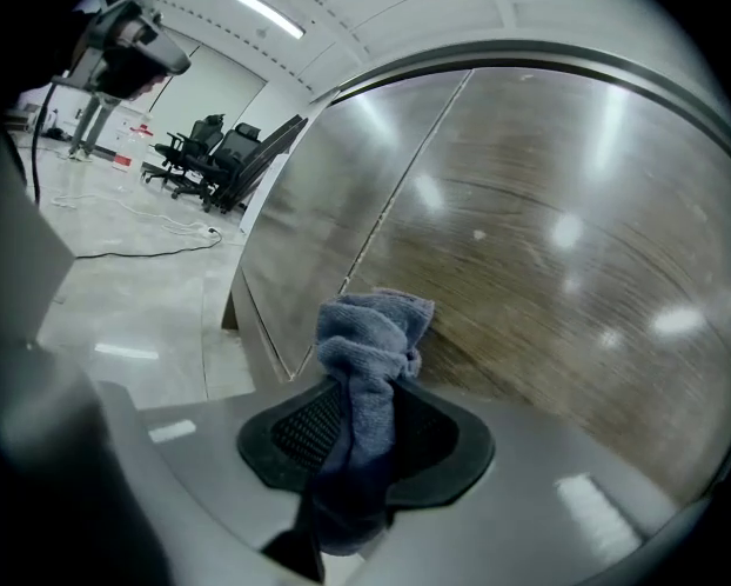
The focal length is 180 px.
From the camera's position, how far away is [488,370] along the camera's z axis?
0.231 feet

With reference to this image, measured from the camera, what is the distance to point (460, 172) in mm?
98

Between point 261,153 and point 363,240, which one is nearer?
point 363,240

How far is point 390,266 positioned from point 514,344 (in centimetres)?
8.5

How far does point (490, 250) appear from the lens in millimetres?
81

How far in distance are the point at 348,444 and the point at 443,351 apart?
7.8 centimetres

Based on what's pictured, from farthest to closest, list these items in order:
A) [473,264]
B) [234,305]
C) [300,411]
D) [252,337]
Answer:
[234,305] → [252,337] → [473,264] → [300,411]

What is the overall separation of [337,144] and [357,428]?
0.33 meters

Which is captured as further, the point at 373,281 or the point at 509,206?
the point at 373,281

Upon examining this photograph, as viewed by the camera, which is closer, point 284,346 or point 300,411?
point 300,411

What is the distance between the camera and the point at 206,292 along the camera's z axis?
1.627 feet

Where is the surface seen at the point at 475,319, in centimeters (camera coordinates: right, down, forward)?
(5.6, 1.3, 8.0)

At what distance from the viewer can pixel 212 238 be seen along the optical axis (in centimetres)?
87.7

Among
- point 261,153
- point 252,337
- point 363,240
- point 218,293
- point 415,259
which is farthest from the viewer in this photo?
point 261,153

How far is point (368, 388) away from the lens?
8.3cm

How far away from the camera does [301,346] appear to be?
0.17 metres

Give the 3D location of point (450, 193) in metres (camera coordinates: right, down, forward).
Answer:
(0.056, -0.066, 0.100)

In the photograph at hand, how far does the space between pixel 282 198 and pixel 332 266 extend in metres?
0.24

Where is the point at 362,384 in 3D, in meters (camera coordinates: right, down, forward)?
(-0.002, 0.047, 0.084)

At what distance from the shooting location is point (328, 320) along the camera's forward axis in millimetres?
101

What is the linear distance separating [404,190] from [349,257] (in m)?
0.07

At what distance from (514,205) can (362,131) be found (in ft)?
0.72

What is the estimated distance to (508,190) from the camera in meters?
0.08
